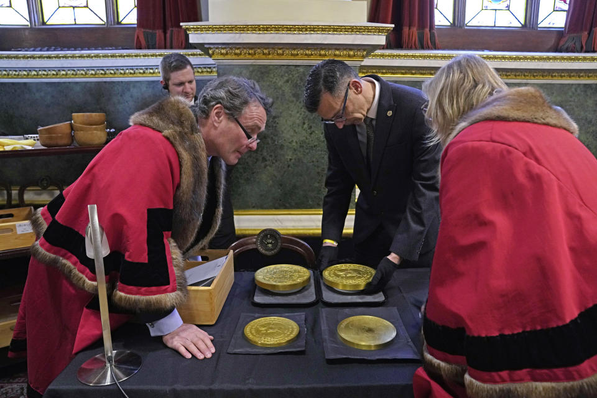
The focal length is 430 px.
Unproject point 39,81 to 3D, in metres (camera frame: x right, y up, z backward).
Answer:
(-1.99, 0.91, -3.34)

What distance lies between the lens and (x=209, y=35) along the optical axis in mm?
2773

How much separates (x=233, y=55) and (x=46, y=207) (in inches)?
66.0

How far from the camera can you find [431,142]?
2.00 meters

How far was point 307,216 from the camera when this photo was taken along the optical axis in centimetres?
319

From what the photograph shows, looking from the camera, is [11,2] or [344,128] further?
[11,2]

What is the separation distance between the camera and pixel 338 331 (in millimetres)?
1259

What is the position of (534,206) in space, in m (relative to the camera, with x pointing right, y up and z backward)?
(0.55, -0.02, -1.01)

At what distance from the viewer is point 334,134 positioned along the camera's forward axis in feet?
7.13

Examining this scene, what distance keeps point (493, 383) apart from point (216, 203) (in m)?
1.17

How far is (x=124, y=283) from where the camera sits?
4.07ft

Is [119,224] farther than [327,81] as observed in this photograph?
No

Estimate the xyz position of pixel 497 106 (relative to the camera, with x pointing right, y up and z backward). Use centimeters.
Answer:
(53, 25, -116)

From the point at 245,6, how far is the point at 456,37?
7.40 feet

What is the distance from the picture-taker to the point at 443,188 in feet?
3.71

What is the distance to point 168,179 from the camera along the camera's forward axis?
1356mm

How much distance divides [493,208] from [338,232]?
3.86ft

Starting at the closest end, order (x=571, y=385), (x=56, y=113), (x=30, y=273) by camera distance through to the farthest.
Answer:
(x=571, y=385) < (x=30, y=273) < (x=56, y=113)

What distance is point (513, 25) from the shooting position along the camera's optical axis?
4.23m

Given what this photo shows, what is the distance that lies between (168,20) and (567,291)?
341 centimetres

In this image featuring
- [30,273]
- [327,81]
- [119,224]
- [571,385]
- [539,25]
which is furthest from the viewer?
[539,25]

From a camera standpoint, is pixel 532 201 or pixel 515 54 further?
pixel 515 54

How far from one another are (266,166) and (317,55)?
33.0 inches
